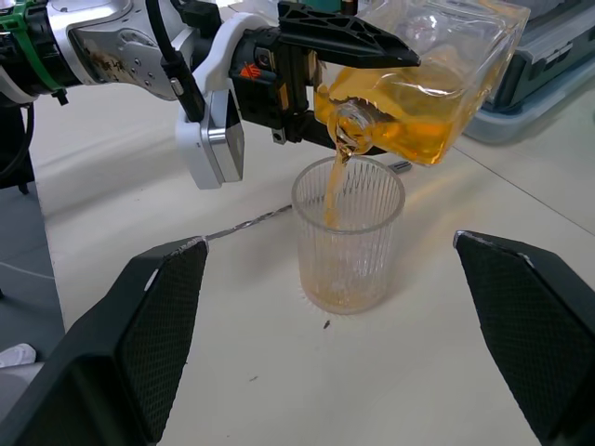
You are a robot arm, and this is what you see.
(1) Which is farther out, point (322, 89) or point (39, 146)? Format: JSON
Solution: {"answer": "point (39, 146)"}
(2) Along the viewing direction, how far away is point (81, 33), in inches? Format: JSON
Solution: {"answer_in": 9.2}
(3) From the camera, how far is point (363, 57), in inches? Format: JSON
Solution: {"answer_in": 7.1}
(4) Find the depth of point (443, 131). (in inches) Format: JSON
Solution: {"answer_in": 7.4}
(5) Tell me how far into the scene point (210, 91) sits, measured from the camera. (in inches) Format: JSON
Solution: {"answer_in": 7.7}
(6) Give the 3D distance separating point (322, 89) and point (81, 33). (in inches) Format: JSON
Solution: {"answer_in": 6.5}
